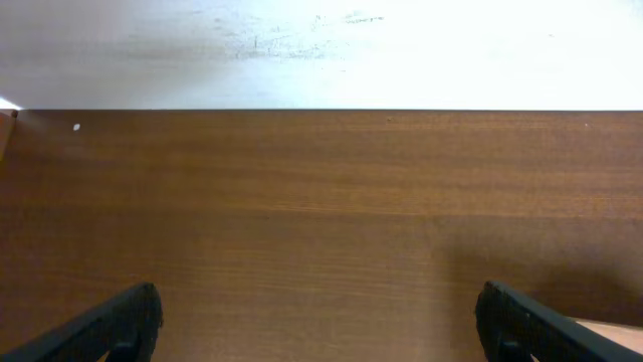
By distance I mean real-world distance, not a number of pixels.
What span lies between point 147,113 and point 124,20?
196 mm

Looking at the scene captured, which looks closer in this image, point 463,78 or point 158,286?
point 463,78

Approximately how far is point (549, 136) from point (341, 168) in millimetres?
287

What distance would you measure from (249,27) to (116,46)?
0.16m

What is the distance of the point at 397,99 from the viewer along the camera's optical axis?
44.2cm

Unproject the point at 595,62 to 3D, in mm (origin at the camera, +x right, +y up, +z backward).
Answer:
(299, 131, -354)

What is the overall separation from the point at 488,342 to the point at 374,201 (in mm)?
343

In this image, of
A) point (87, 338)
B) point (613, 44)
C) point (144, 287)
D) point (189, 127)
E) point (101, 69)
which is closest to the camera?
point (87, 338)

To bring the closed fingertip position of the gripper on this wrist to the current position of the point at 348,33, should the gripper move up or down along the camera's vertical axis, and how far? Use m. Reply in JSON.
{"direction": "up", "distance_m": 0.183}

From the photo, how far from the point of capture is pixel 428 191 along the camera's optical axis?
0.43 meters

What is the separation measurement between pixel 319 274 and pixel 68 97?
441mm

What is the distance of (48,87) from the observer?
0.45 meters

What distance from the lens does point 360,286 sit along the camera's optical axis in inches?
15.86

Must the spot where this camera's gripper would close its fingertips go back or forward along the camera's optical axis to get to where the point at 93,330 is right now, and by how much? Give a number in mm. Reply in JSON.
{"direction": "back", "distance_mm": 27}

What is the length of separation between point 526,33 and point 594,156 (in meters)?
0.23

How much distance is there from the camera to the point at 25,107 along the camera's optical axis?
506 mm

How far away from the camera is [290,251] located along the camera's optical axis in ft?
1.38

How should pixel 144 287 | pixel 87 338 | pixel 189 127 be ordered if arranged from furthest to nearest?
pixel 189 127
pixel 144 287
pixel 87 338

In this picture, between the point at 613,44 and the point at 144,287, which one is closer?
the point at 144,287

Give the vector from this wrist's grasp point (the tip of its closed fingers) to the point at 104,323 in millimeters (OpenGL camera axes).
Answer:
(-47, 2, 24)

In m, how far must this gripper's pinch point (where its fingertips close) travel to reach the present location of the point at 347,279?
0.32

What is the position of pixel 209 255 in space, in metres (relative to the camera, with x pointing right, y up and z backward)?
(-0.148, -0.097, -0.426)

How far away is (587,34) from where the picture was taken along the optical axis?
0.32m

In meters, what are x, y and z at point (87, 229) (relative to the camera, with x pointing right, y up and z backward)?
(-0.325, -0.066, -0.447)

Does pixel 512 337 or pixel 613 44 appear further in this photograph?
pixel 613 44

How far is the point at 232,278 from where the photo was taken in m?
0.42

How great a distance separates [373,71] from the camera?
1.269ft
